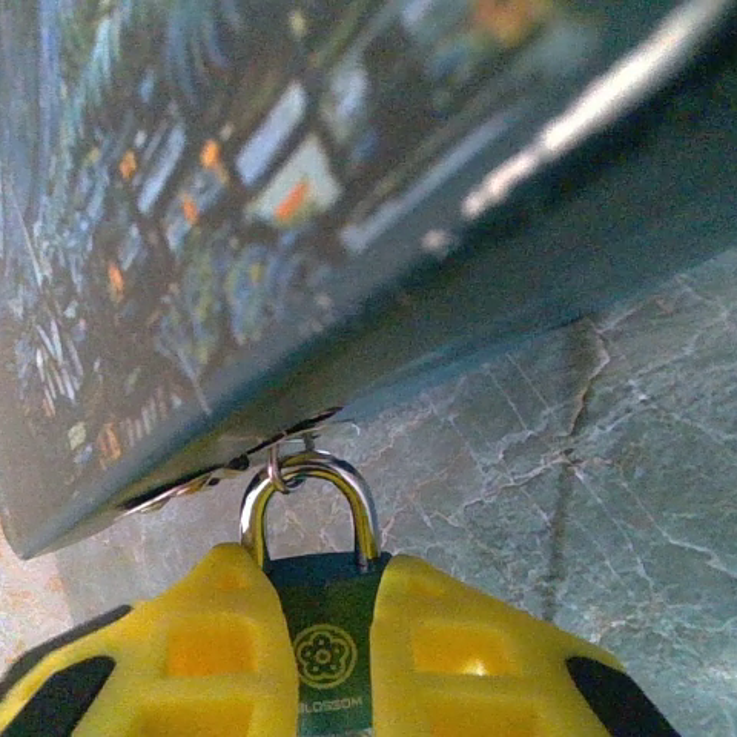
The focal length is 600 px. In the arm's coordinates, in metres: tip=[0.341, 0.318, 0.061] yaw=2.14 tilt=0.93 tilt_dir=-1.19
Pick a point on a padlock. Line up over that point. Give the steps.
Padlock: at (330, 637)
Spot straight below the gripper: (340, 589)
Offset right in the picture ≈ 0.006 m
Offset up in the picture ≈ -0.002 m
Picture right, in the arm's axes = (cos(yaw), sin(yaw)) = (cos(2.14), sin(2.14)) = (-0.539, 0.842)
Picture up, in the arm's axes = (-sin(yaw), cos(yaw)) = (-0.842, -0.539)
Move = offset right × picture right + offset up × picture up = 0.006 × (-0.539, 0.842) + (-0.002) × (-0.842, -0.539) = (-0.002, 0.006) m
Goal = tip + move = (0.341, 0.318) + (-0.002, 0.006) = (0.339, 0.324) m
Distance to move = √((-0.002)² + 0.006²) = 0.006 m
Lined up before moving (within 0.02 m)? 0.006 < 0.02, so yes
